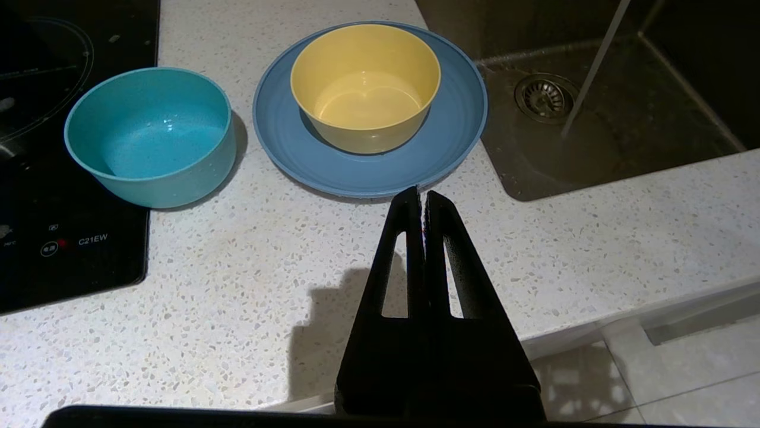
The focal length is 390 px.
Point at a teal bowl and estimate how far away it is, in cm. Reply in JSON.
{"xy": [149, 132], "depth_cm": 34.4}
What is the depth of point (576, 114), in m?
0.632
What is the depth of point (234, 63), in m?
0.409
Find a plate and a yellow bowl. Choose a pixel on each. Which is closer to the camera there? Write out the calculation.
Plate: pixel (347, 174), depth ≈ 33.4 cm
Yellow bowl: pixel (365, 75), depth ≈ 37.9 cm
Comparison: 33.4 < 37.9
Answer: plate
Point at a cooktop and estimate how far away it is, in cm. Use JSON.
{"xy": [75, 42], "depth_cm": 41.6}
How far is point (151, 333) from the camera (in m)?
0.274
